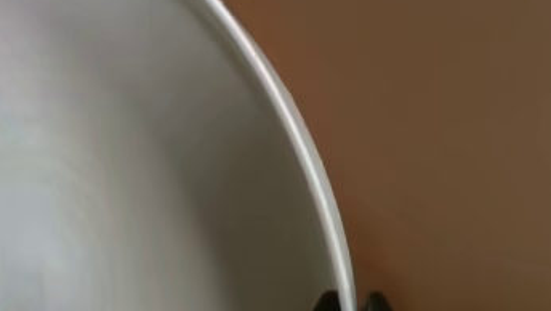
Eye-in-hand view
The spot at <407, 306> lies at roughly 642 mm from the camera.
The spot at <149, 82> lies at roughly 112 mm from the camera.
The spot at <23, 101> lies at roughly 133 mm from the camera.
